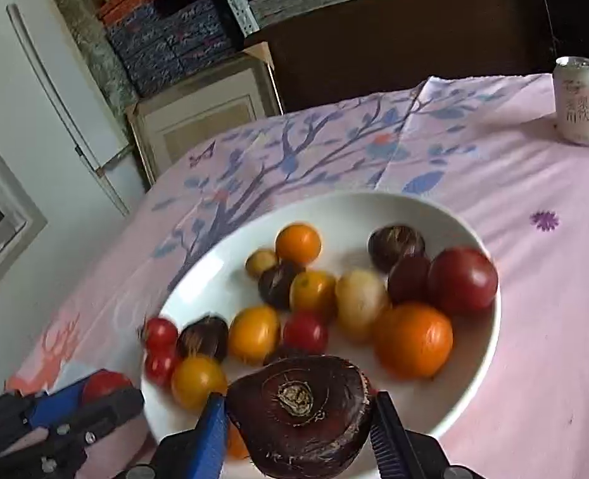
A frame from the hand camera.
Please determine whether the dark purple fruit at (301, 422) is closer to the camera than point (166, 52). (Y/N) Y
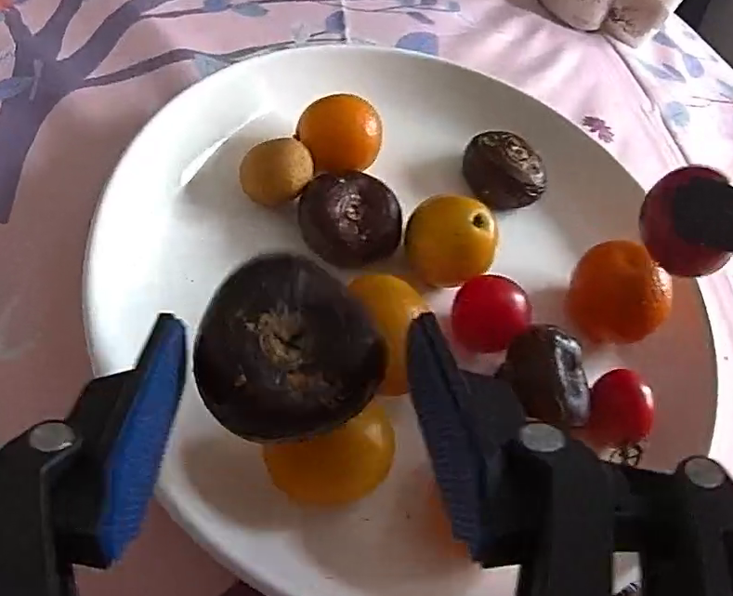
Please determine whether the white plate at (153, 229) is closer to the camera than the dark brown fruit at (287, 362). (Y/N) N
